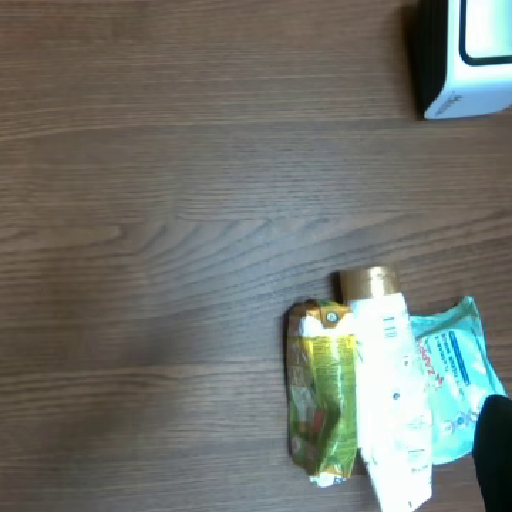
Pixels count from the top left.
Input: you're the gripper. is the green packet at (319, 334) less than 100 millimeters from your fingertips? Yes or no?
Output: No.
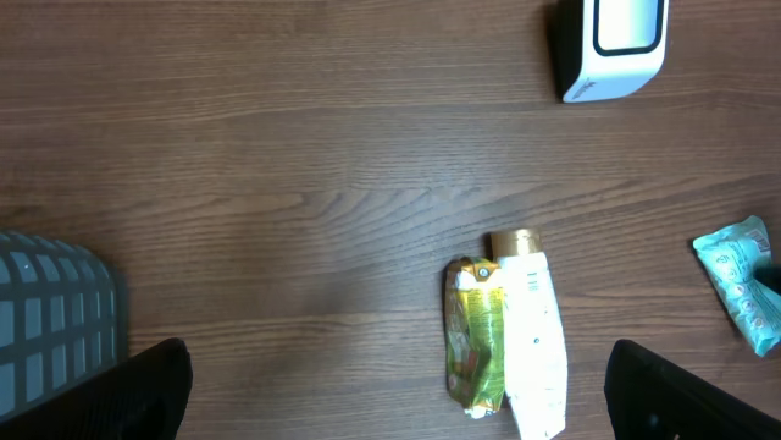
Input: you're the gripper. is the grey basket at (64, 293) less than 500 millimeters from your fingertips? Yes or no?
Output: Yes.
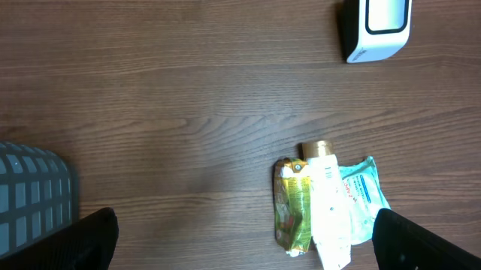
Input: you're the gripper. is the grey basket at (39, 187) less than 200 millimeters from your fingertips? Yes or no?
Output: No.
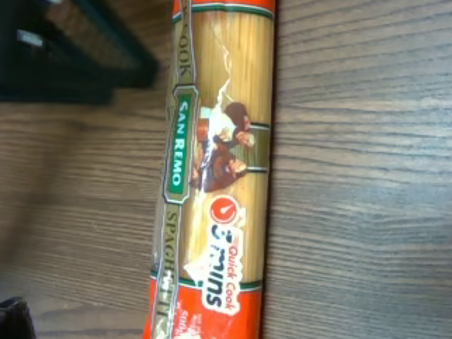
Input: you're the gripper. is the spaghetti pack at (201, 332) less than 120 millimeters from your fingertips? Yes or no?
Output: No.
